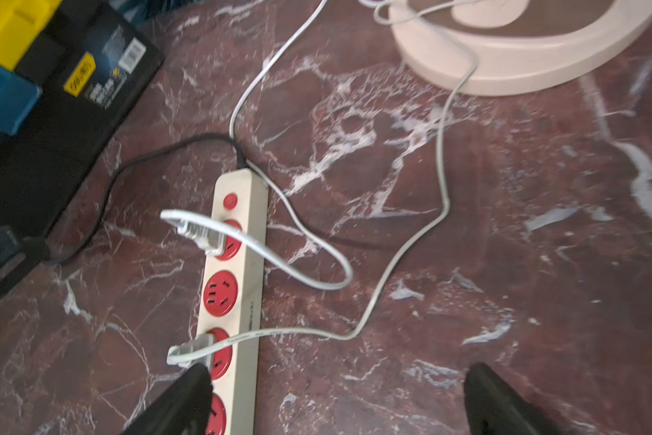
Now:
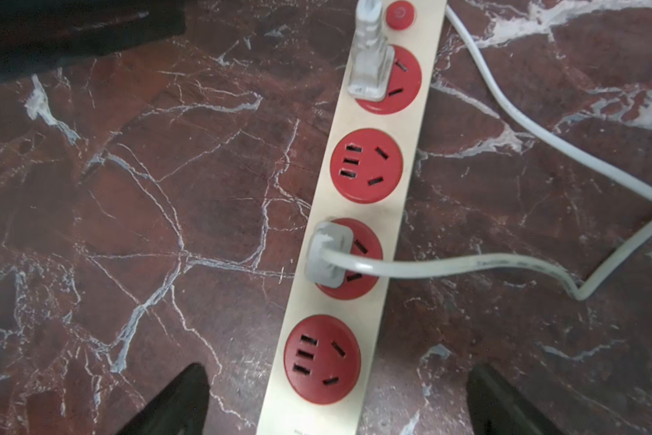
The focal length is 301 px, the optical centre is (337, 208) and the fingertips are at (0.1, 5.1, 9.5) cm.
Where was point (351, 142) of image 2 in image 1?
[211, 282]
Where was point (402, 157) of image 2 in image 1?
[237, 282]
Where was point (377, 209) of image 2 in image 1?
[227, 317]
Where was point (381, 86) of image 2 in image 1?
[219, 247]
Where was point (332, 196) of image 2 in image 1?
[206, 316]
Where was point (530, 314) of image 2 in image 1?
[334, 356]
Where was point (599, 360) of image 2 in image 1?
[375, 375]
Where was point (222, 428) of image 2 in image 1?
out of view
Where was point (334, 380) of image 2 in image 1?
[212, 433]
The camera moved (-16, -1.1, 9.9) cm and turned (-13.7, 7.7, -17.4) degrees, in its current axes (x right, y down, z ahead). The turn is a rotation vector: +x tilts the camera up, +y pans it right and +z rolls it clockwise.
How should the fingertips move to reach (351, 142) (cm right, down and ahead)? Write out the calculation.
In image 1: (211, 282)
Lens distortion: small
Without the rotation = (211, 282) rotated by (13.7, -7.7, 17.4) degrees = (156, 163)
Parallax in x = 156 − 351 = -195 px
Pixels from centre = 156 − 337 = -181 px
Depth = (focal length × move right − pixels from centre × move ahead) ÷ parallax = (301 × (-16) − (-181) × 9.9) ÷ (-195) = (-4816 − (-1791.9)) ÷ (-195) = -3024.1 ÷ (-195) = 15.5 cm
Right of the camera ≈ 0.7 cm
Down from the camera ≈ -3.2 cm
Offset = (right, down, depth) − fingertips = (0.7, -3.2, 15.5) − (0.1, 5.1, 9.5) = (0.6, -8.3, 6.0) cm
Between the fingers? no
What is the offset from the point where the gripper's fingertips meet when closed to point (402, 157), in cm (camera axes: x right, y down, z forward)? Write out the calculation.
In image 1: (237, 282)
Lens distortion: small
Without the rotation = (237, 282) rotated by (13.7, -7.7, 17.4) degrees = (185, 171)
Parallax in x = 185 − 402 = -217 px
Pixels from centre = 185 − 337 = -152 px
Depth = (focal length × move right − pixels from centre × move ahead) ÷ parallax = (301 × (-16) − (-152) × 9.9) ÷ (-217) = (-4816 − (-1504.8)) ÷ (-217) = -3311.2 ÷ (-217) = 15.3 cm
Right of the camera = (x − centre x) × depth ÷ focal length = (402 − 337) × 15.3 ÷ 301 = 3.3 cm
Down from the camera = (y − centre y) × depth ÷ focal length = (157 − 208) × 15.3 ÷ 301 = -2.6 cm
Offset = (right, down, depth) − fingertips = (3.3, -2.6, 15.3) − (0.1, 5.1, 9.5) = (3.2, -7.7, 5.8) cm
Between the fingers? no
